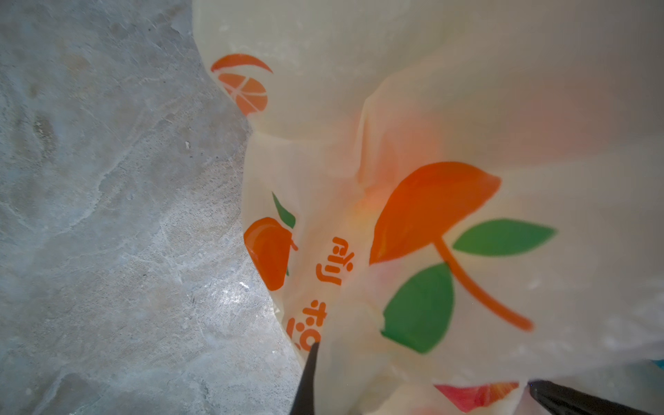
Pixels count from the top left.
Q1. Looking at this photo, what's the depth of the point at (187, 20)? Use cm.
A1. It's 16.6 cm away.

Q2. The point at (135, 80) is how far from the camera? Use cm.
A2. I'd estimate 16.6 cm.

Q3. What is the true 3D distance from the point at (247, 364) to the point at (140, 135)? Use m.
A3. Roughly 0.191 m in a straight line.

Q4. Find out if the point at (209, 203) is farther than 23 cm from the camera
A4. No.

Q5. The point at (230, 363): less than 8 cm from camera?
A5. No.

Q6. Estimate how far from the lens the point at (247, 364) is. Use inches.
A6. Close to 7.9 in.

